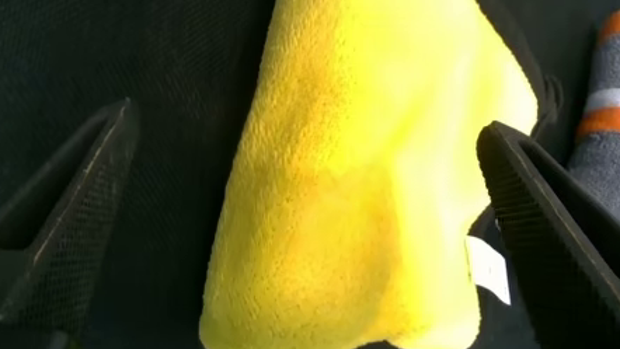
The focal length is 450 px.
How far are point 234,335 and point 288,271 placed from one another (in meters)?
0.026

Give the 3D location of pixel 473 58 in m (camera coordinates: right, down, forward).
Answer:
(0.059, -0.043, 0.169)

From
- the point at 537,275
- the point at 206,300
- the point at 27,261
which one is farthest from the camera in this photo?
the point at 206,300

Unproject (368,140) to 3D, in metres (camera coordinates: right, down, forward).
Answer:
(0.019, -0.011, 0.151)

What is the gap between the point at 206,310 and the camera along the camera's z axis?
0.150m

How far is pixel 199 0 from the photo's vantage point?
0.161m

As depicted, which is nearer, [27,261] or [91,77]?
[27,261]

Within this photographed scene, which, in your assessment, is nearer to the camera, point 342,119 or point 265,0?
point 342,119

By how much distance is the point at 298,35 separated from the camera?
15.5 centimetres

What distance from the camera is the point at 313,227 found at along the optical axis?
14.7 cm

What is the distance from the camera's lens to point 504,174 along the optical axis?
0.109m

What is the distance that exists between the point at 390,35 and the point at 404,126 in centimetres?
3.1

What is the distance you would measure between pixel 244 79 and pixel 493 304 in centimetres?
21.4

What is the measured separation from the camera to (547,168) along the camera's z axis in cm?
10.3

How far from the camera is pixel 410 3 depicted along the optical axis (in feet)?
0.518

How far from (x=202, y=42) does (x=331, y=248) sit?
87 mm

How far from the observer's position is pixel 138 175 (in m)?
0.147

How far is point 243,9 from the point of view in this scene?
0.173 metres

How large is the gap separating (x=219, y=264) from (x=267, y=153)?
40 millimetres

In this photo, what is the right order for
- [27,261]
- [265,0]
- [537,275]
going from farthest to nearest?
[265,0]
[537,275]
[27,261]

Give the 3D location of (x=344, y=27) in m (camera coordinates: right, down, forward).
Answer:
(0.011, -0.049, 0.151)

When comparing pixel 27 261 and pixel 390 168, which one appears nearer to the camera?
pixel 27 261

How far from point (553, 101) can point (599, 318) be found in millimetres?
285
